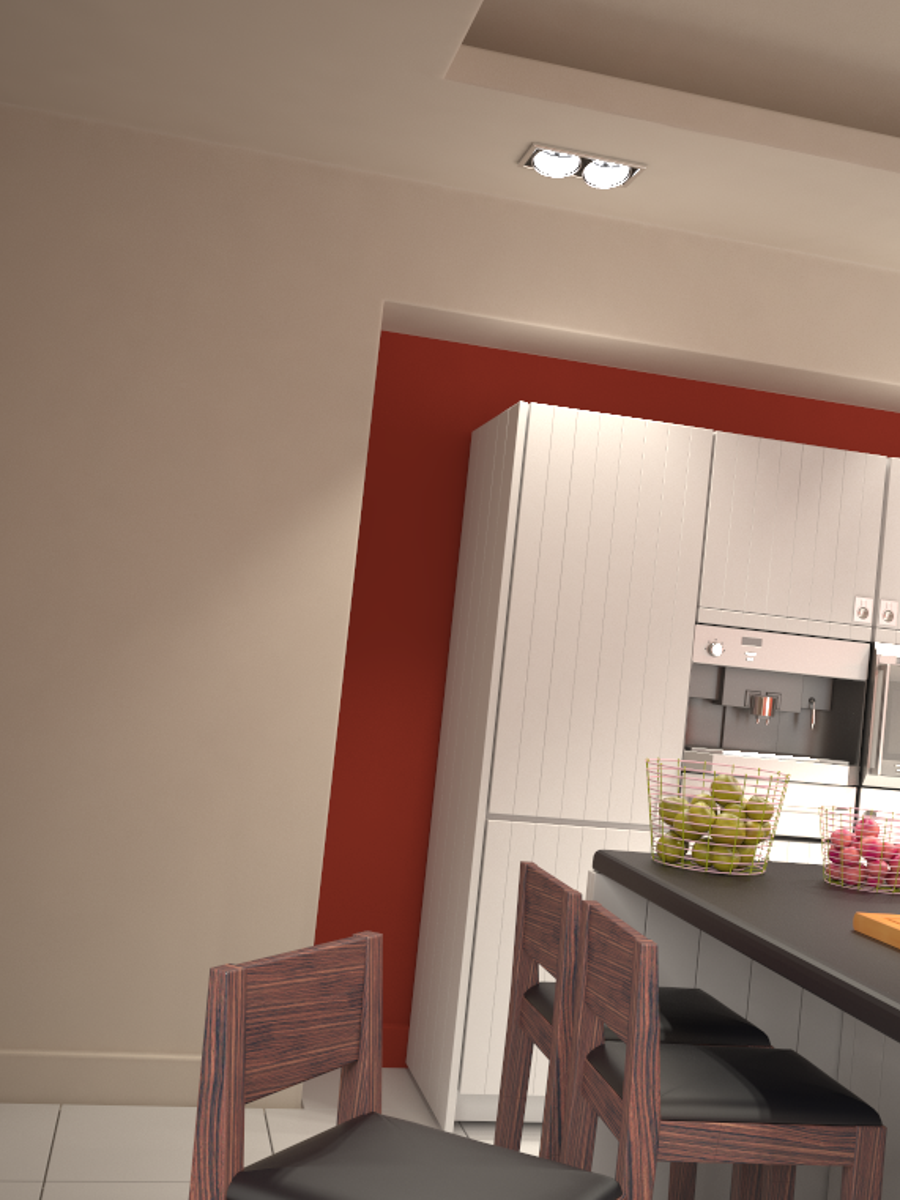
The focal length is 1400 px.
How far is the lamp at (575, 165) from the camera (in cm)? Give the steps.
Edges: (523, 158), (632, 178)
Real span ≈ 34.0 cm
Span in the image = √((632 − 523)² + (178 − 158)²) = 111 px
Depth = focal length × real span ÷ span in the image = 1400 × 34.0 ÷ 111 = 428.8 cm
